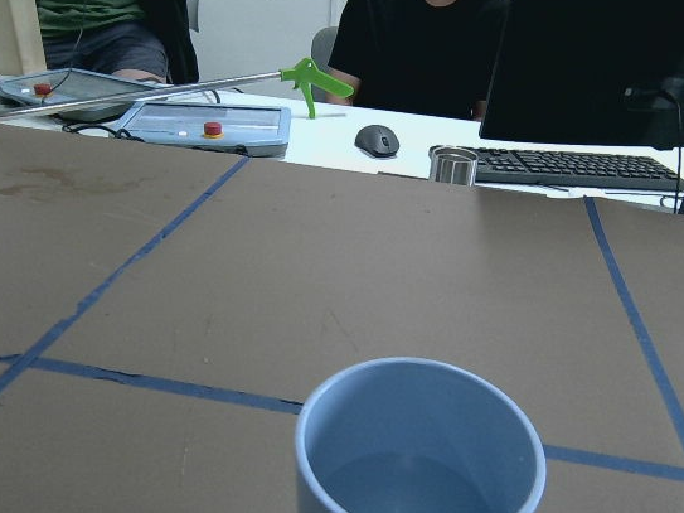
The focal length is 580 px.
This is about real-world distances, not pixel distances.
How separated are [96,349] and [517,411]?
281mm

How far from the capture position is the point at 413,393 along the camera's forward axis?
0.715 feet

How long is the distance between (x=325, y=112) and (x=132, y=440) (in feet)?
3.53

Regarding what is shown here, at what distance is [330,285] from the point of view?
1.515 feet

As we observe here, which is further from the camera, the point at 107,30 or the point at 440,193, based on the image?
the point at 107,30

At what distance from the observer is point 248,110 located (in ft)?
3.82

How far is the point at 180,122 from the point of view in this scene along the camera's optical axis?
1060 millimetres

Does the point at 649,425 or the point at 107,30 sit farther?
the point at 107,30

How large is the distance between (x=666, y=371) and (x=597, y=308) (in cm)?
7.9

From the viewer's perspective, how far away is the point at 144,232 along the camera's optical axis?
0.52 metres

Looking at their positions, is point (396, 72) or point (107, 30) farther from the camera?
point (107, 30)

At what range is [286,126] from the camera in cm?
108.0

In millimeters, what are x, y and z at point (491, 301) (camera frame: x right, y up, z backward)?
(118, -36, -455)

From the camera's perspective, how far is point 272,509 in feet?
0.91

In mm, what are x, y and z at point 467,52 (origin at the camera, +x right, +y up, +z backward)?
(311, 503, -1437)

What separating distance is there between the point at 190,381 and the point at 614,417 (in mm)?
257

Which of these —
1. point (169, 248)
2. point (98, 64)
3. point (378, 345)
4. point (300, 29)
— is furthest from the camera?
point (300, 29)

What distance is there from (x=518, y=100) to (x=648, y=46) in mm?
164

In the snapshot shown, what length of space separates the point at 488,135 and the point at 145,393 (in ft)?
1.78

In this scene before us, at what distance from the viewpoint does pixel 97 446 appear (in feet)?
1.00

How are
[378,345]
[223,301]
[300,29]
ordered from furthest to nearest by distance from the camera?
[300,29] → [223,301] → [378,345]

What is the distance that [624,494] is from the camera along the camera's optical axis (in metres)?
0.29

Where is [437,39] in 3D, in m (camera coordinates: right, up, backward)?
(0.236, 0.533, -1.439)
